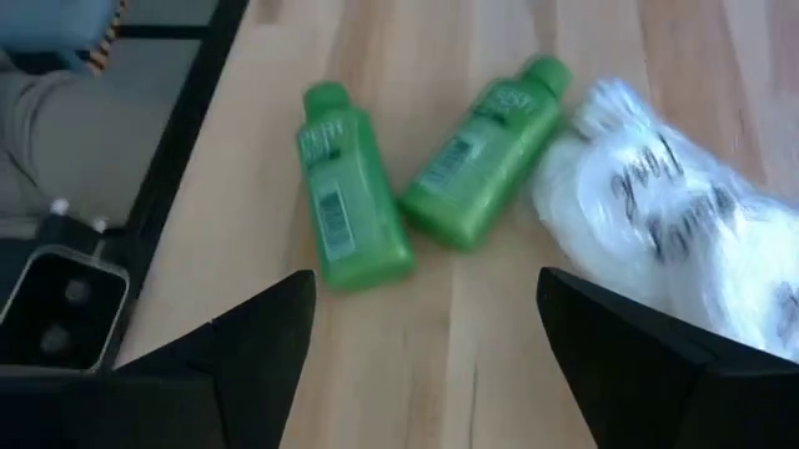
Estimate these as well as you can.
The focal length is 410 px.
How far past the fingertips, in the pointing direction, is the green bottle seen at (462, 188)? 0.057 meters
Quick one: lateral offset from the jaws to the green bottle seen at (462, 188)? 0.014 meters to the right
